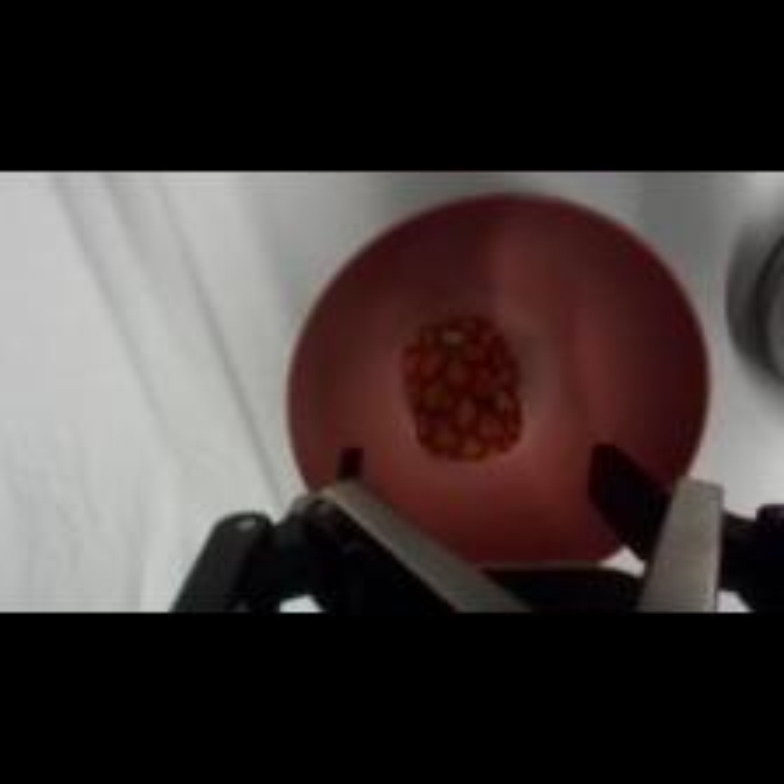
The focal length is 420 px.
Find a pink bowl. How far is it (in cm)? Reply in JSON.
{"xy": [607, 341], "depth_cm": 20.5}
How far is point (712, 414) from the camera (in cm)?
23.0
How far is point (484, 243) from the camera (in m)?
0.18
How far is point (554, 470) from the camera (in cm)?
23.0
